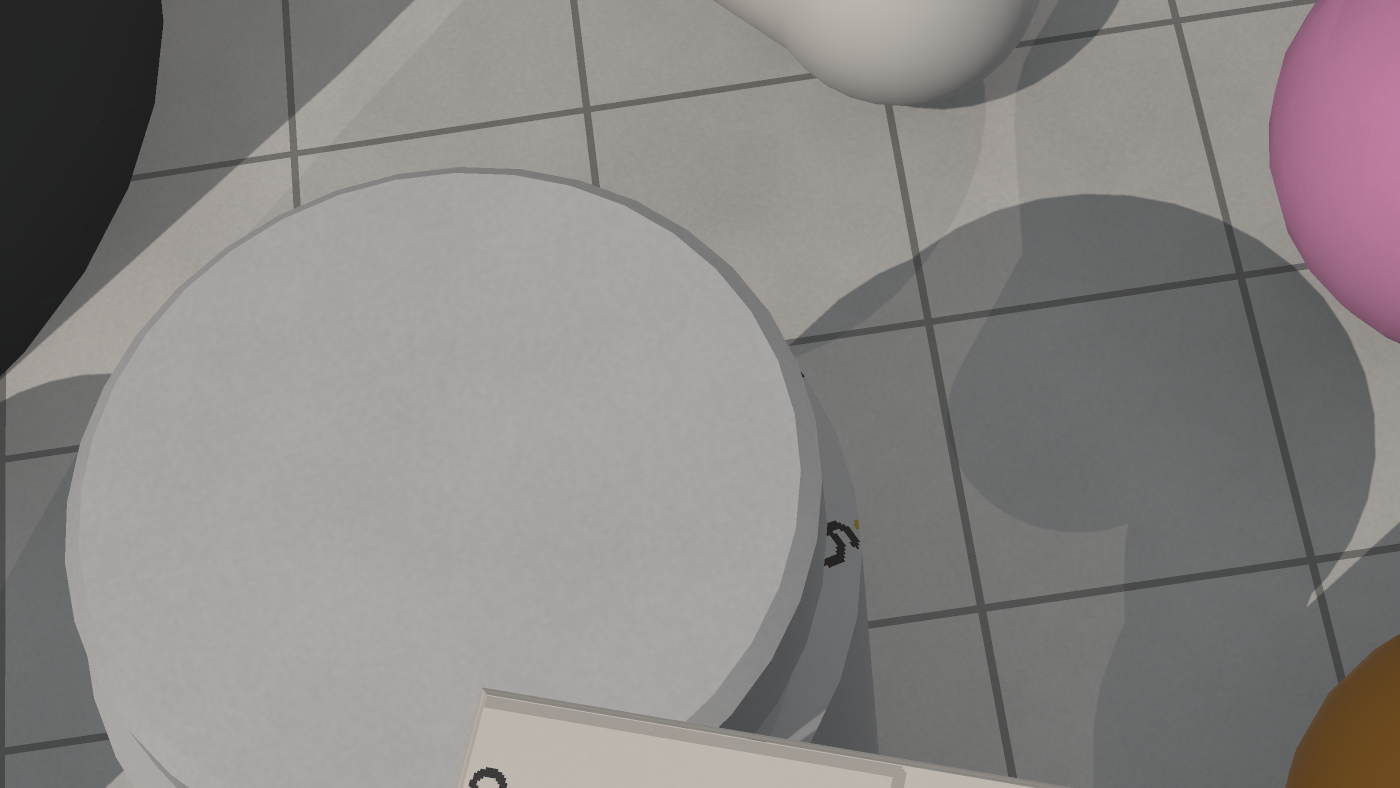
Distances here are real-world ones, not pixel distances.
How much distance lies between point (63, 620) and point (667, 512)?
0.586 ft

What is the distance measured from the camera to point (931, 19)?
41.0 cm

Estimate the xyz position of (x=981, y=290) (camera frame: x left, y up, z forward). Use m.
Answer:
(-0.045, 0.016, 0.426)

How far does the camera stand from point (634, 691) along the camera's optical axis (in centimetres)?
25.6

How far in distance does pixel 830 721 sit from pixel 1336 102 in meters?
0.143

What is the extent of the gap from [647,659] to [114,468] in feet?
0.193

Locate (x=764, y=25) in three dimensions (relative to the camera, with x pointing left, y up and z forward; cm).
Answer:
(-1.0, 5.9, 42.8)

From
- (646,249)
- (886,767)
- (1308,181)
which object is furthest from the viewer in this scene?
(1308,181)

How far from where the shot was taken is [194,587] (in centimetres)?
26.5

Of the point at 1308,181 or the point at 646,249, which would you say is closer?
the point at 646,249

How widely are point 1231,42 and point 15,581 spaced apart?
0.214 metres

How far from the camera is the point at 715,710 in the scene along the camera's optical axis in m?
0.255

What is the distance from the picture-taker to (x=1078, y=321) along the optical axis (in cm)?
42.2

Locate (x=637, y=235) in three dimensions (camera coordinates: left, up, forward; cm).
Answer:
(0.6, 1.6, 27.9)

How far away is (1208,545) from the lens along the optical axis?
403 mm

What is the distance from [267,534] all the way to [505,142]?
0.622 feet

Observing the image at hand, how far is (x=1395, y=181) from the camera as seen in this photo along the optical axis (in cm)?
36.8

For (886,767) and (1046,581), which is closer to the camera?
(886,767)

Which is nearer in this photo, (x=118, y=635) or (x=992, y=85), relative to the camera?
(x=118, y=635)

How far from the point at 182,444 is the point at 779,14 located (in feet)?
0.577

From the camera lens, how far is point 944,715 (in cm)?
39.4

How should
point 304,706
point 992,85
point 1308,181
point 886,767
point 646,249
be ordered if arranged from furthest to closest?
point 992,85
point 1308,181
point 646,249
point 304,706
point 886,767

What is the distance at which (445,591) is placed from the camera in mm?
262
